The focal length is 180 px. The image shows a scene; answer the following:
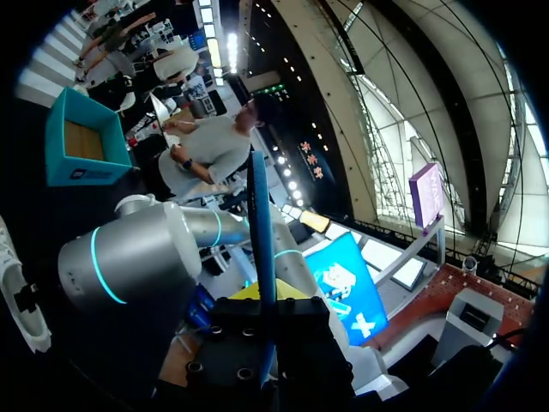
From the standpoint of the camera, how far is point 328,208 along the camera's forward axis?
6685 millimetres

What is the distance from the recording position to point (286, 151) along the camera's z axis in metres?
6.675

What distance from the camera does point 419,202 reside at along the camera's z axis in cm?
147.2

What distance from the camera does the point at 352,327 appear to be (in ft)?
3.921

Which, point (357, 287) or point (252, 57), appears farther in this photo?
point (252, 57)

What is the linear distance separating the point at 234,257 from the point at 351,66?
6721mm

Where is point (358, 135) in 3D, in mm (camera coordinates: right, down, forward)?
(2994, -2616, 5438)

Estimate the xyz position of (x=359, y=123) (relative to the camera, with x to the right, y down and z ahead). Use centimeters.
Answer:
(306.0, -307.0, 534.9)

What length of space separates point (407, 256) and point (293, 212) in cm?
488.8

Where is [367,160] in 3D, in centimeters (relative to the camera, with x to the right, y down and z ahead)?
(332.2, -173.5, 560.7)

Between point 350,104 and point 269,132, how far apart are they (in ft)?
10.853

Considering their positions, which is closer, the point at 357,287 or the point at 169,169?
the point at 169,169

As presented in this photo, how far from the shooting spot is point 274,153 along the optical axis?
6.759 metres

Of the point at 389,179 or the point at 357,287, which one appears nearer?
the point at 357,287

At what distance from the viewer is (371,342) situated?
153.1 centimetres

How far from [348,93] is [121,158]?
22.487 ft

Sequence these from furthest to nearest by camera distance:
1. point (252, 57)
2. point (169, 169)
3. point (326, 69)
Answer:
point (252, 57) > point (326, 69) > point (169, 169)

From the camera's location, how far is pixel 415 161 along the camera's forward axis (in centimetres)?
422.8

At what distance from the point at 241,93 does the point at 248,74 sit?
3.242ft

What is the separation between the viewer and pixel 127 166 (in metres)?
0.523

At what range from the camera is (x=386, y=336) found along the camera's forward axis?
148.8 centimetres

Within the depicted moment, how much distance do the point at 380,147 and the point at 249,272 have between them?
18.537 feet

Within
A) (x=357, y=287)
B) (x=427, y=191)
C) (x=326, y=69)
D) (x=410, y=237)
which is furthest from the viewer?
(x=326, y=69)
